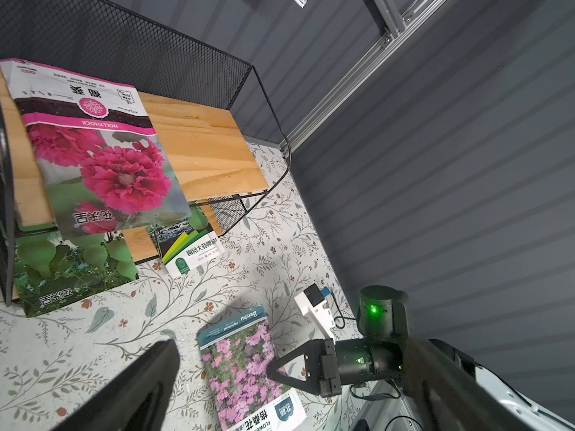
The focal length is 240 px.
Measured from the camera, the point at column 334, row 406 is 19.3 inches away.
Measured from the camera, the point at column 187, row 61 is 12.4 inches away.
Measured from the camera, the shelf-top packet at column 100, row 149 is 9.3 inches away.
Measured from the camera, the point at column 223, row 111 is 16.2 inches away.
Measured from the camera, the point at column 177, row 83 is 13.1 inches away.
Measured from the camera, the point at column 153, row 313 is 13.9 inches away.
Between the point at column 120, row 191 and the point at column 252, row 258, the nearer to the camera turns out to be the point at column 120, row 191.
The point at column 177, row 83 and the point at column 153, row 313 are 12.2 inches apart.
